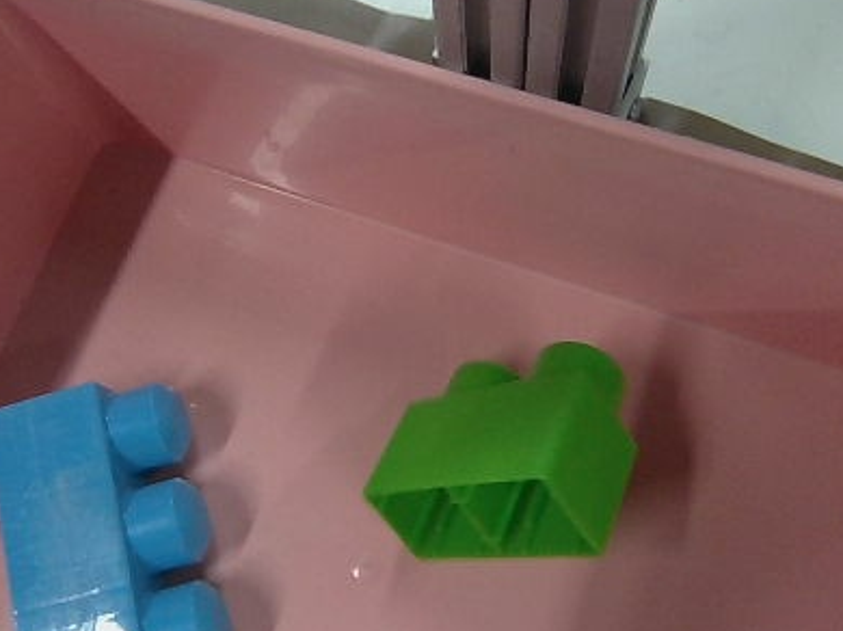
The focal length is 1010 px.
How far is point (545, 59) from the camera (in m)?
0.301
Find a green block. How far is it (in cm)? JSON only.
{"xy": [506, 465], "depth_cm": 26.7}
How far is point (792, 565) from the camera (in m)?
0.301
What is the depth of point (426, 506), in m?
0.301
